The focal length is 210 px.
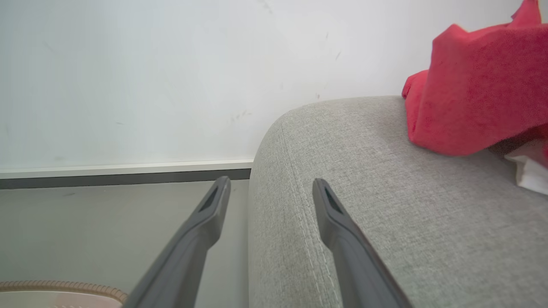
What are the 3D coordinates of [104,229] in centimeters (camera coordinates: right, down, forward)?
(-39.9, 13.8, 48.4)

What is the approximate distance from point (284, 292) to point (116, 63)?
52.6cm

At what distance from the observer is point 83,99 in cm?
45.0

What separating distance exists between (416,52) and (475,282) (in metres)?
0.546

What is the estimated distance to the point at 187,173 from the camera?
608 mm

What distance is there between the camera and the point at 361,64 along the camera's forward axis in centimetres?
46.8

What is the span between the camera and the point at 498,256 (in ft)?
0.304

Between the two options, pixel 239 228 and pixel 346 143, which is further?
pixel 239 228

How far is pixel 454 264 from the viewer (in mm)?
96

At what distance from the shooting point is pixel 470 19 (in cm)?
42.0

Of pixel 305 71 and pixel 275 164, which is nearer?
pixel 275 164

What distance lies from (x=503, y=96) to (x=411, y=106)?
0.094 meters

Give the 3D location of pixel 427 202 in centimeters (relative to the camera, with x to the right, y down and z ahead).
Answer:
(9.3, 1.9, 12.2)

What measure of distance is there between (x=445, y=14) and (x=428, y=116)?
0.471 metres

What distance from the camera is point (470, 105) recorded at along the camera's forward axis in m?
0.114

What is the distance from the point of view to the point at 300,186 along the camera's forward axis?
0.544 feet

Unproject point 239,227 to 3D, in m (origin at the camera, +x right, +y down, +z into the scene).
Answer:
(-0.081, 0.139, 0.511)

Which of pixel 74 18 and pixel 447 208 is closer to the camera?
pixel 447 208

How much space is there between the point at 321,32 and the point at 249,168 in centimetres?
37.5

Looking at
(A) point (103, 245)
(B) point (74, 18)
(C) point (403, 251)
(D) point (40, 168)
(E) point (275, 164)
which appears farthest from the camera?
(D) point (40, 168)

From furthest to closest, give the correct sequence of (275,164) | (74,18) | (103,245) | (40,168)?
(40,168), (103,245), (74,18), (275,164)

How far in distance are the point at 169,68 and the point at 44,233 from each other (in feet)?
1.579

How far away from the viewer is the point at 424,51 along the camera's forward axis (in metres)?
0.460
